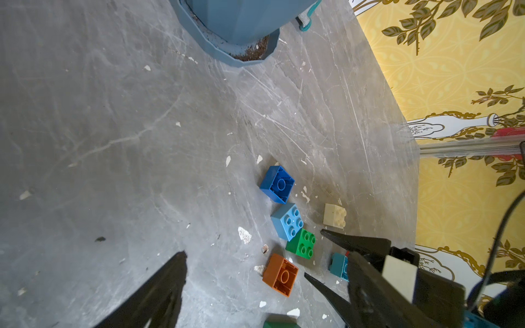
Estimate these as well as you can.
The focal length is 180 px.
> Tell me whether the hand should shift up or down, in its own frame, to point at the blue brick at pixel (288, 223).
Down.
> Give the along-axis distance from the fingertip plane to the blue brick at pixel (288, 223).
4.1 inches.
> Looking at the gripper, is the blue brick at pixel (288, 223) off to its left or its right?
Right.
